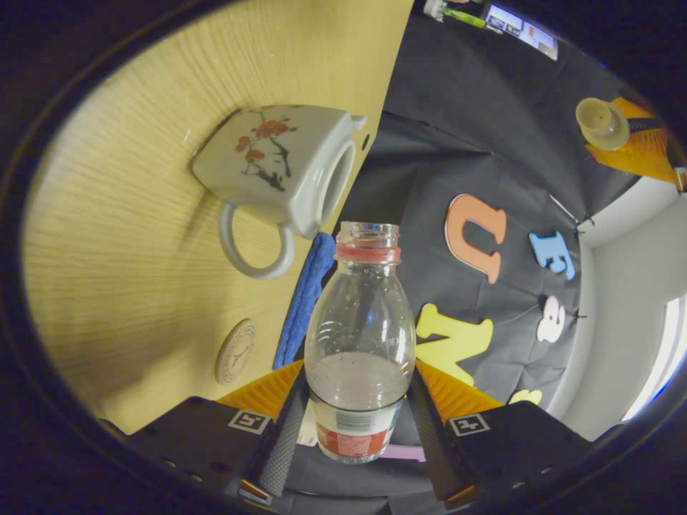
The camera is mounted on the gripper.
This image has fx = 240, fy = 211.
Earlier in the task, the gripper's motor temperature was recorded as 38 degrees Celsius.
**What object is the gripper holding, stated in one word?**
Bottle

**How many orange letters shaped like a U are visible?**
One letter

**Please estimate how far the blue towel at x=303, y=300 lies from the teapot at x=283, y=167. No need to be exact. Answer in a sentence.**
The real-world distance between the blue towel at x=303, y=300 and the teapot at x=283, y=167 is approximately 38 cm.

**Tell me the distance between pixel x=255, y=320 and pixel x=198, y=167. No need to be exact. Answer in a sentence.**
The distance from pixel x=255, y=320 to pixel x=198, y=167 is 25 cm.

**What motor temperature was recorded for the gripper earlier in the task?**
The recorded motor temperature was 38 degrees Celsius.

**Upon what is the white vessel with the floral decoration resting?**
The white vessel is resting on a light wooden surface.

**Depth estimate for pixel x=539, y=167, please. No need to be exact. Answer in a sentence.**
Pixel x=539, y=167 appears at a camera distance of 69 cm.

**Which is farther away in this picture, the blue towel at x=303, y=300 or the teapot at x=283, y=167? Answer in a sentence.**
Between the blue towel at x=303, y=300 and the teapot at x=283, y=167, the greater distance from the camera belongs to the blue towel.

